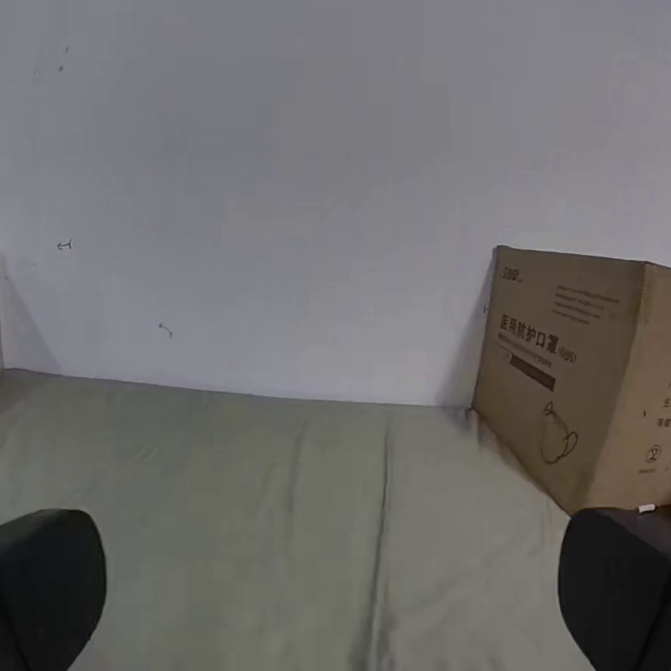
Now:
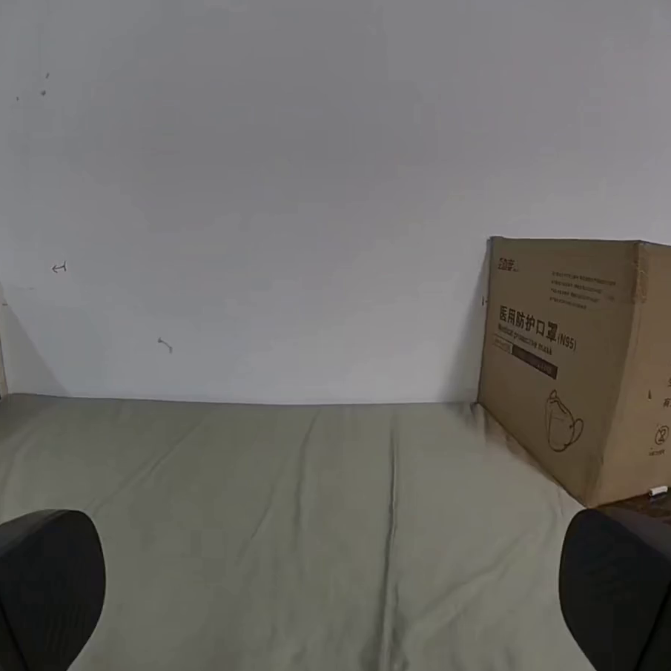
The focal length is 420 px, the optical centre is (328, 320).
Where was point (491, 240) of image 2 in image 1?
[498, 249]
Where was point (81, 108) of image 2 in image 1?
[98, 87]
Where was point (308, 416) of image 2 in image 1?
[303, 410]
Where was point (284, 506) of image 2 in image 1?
[277, 498]
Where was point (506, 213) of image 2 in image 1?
[512, 225]
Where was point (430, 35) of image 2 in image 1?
[452, 41]
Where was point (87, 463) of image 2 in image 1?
[80, 443]
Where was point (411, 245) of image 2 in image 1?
[417, 248]
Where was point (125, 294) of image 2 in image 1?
[129, 276]
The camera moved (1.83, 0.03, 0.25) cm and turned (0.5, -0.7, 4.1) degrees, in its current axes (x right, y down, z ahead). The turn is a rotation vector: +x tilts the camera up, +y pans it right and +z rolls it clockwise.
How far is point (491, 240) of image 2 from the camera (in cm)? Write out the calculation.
Match in image 1: (498, 249)
Lens distortion: too large to triangulate
Estimated depth ≈ 115.3 cm
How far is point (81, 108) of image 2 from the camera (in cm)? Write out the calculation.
Match in image 1: (98, 87)
Lens distortion: too large to triangulate
Estimated depth ≈ 98.5 cm
